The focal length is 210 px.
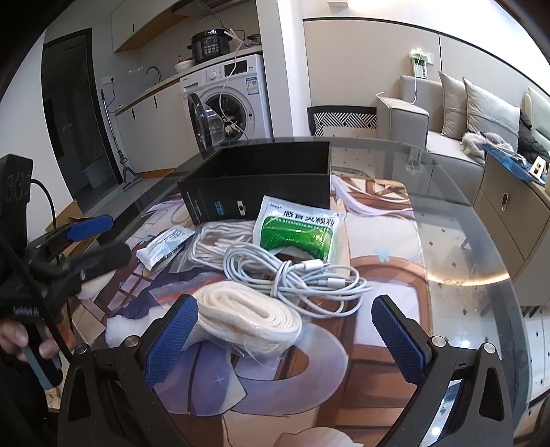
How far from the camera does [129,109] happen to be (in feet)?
4.390

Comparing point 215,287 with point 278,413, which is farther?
point 215,287

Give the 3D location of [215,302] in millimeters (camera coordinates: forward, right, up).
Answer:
(140, -50, -46)

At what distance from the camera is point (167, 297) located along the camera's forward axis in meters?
0.189

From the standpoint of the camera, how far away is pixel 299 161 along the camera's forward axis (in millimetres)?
294

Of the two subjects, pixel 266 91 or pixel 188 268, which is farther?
pixel 266 91

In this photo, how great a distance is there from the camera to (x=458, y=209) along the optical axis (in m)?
0.250

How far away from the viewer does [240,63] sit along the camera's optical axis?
34.49 inches

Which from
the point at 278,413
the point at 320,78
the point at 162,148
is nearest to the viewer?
the point at 278,413

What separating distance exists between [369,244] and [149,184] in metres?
2.182

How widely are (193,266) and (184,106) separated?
1.439 meters

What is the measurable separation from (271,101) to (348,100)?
68.4cm

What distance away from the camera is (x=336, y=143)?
0.537 m

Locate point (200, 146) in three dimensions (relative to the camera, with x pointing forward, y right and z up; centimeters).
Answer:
(122.8, -56.2, 60.4)

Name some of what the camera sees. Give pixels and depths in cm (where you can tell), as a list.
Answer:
- loose cable (292, 279)
- bagged cord (216, 241)
- sachet (299, 230): 19.1 cm
- bench (457, 241): 20.2 cm
- box (261, 182): 20.6 cm
- folded band (250, 316)

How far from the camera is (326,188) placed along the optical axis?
0.196 metres

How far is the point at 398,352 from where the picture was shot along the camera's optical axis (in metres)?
0.074

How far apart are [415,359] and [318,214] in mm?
162
